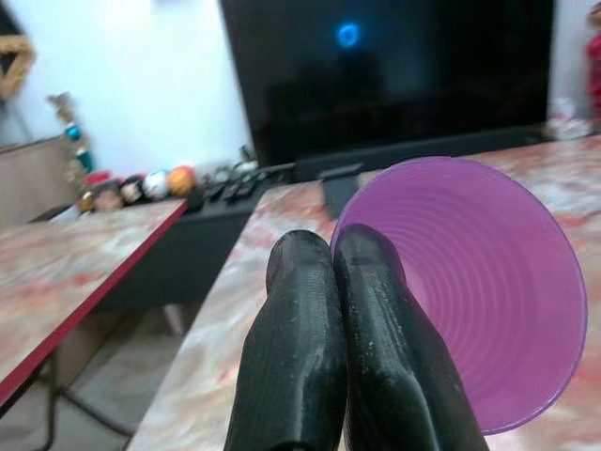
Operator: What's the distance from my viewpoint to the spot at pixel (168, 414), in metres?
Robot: about 0.340 m
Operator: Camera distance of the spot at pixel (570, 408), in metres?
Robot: about 0.271 m
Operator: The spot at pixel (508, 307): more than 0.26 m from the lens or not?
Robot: no
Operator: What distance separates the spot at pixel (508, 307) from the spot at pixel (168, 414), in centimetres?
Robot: about 32.3 cm
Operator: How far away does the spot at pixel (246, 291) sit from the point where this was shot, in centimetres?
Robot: about 49.8 cm
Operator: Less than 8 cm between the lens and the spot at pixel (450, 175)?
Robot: no
